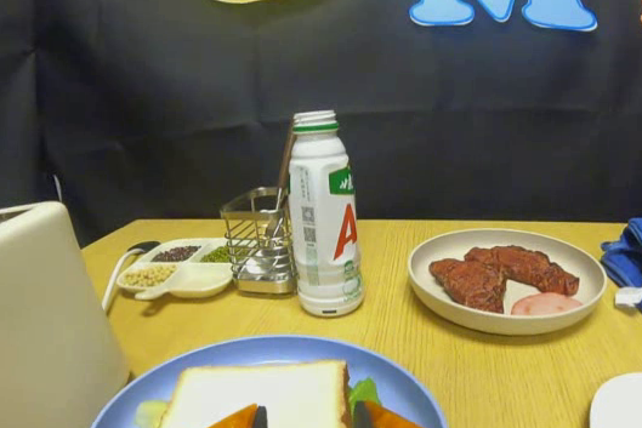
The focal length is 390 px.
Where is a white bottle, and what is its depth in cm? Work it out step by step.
Position in the image: (323, 220)
Endpoints: (288, 217), (356, 211)
Apparent size = √((356 − 288)² + (217 − 211)²) = 68 px
Actual size ≈ 5.7 cm
Distance from the camera = focal length × actual size ÷ apparent size = 390 × 5.7 ÷ 68 = 32.7 cm
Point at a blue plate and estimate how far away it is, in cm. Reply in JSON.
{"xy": [251, 354], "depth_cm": 27.2}
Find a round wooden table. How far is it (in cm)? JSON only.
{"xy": [493, 383], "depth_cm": 24.0}
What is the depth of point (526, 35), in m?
0.483
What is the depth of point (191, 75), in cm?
61.2
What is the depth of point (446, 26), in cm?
51.1
